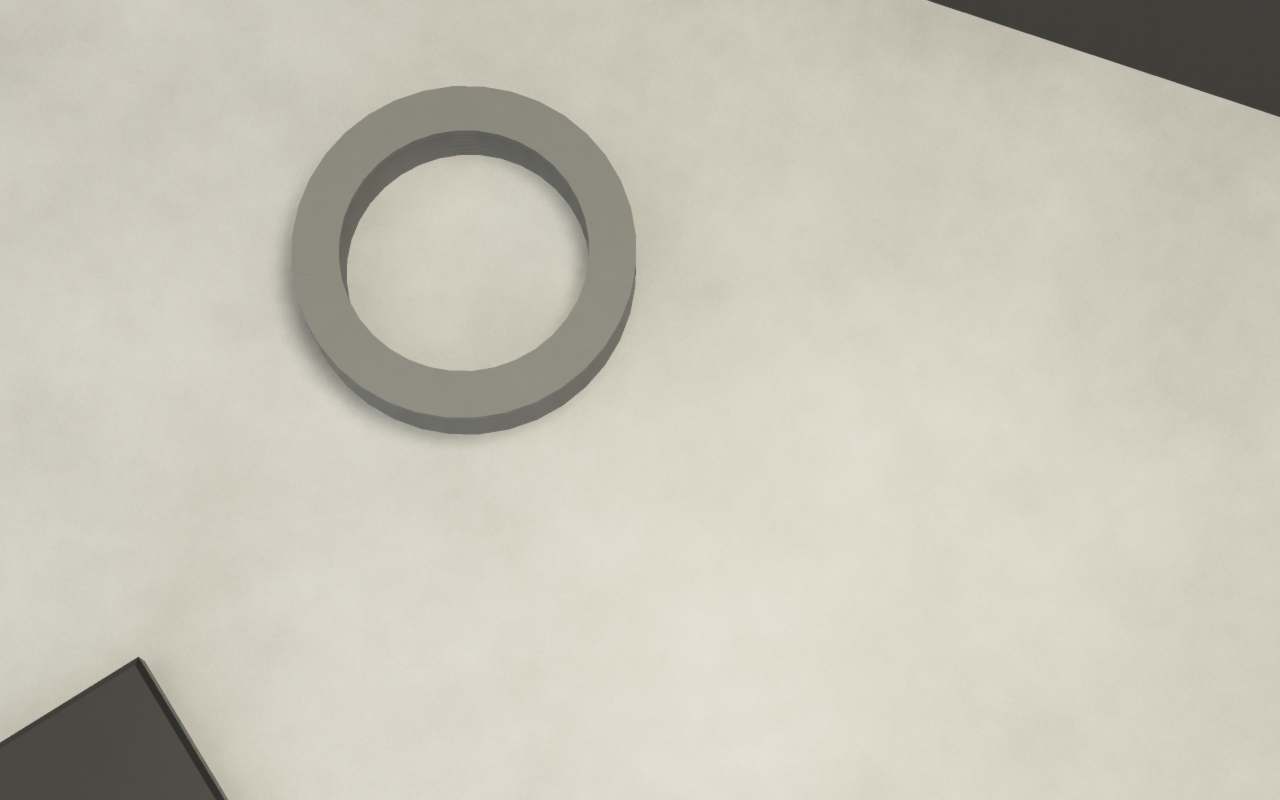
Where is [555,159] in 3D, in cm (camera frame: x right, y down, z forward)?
(-2.6, -7.4, 80.3)

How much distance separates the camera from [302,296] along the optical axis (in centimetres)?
79.3

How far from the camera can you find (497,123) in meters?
0.806

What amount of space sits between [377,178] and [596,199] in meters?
0.069

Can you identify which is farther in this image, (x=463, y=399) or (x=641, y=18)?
(x=641, y=18)

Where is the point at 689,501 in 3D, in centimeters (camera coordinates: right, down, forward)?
(1.5, 3.1, 80.5)

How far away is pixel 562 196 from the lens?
0.825m

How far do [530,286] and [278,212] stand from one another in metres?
0.083

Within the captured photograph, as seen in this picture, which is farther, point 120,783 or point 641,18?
point 641,18

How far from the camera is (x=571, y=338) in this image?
79.1 cm

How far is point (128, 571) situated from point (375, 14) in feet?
0.635

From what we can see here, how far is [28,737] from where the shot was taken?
0.771 meters

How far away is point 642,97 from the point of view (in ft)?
2.734

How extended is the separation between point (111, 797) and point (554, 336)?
18.8 centimetres

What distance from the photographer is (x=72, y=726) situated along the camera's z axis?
772mm

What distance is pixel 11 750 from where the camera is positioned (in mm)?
771

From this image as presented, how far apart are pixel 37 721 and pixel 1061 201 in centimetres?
35.2

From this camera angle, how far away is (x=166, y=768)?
0.770 meters

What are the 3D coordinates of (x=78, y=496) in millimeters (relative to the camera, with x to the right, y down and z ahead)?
(-172, 30, 803)

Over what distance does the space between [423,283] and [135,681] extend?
151mm
